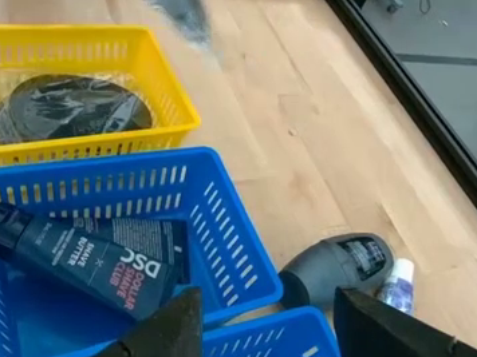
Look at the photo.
With the camera turning rightward, would whatever is at the centre of the current view leave the shot later or earlier than the dark bottle at (50, 248)?
later
Which side edge, right or left, would the yellow basket at (87, 48) leave the frame through if it took the longest horizontal path out?
right
Which way should the wrist camera pan, left or right, to bring the yellow basket at (87, 48) to the middle of the image?
left
